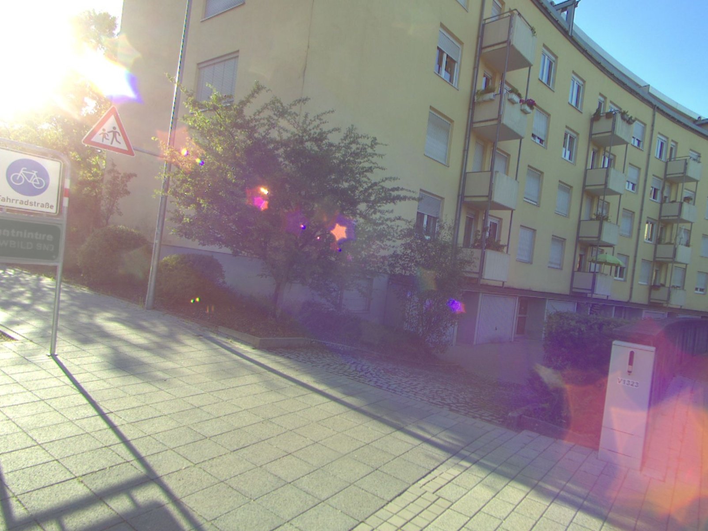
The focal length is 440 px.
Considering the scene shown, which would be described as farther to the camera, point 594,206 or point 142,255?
point 594,206

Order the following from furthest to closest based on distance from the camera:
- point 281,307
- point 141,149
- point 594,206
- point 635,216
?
point 635,216, point 594,206, point 141,149, point 281,307

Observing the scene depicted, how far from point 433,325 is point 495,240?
8540mm

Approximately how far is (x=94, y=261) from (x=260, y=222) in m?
5.85

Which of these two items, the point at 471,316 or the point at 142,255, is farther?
the point at 471,316

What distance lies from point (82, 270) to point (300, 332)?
245 inches

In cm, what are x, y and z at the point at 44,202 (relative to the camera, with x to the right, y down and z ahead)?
(-339, -66, 501)

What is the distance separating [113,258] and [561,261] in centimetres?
2106

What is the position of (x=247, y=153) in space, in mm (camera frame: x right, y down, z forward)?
(-1867, -1894, 7873)

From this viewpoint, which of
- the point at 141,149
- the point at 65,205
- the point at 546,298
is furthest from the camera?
the point at 546,298

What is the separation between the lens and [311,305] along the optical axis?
10.1m

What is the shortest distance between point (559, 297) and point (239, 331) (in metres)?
19.8

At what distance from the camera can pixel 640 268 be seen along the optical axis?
28194 mm

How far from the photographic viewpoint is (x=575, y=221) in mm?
23576

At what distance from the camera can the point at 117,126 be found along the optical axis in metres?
7.72

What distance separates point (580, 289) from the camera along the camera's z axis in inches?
920

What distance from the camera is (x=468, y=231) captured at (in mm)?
21069

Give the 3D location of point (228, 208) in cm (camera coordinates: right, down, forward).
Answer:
(-218, -95, 777)

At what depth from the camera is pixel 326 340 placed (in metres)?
8.35

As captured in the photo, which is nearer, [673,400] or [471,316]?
[673,400]

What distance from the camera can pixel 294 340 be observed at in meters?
7.27

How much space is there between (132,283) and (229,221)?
6.05 meters

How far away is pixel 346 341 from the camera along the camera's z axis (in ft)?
30.0
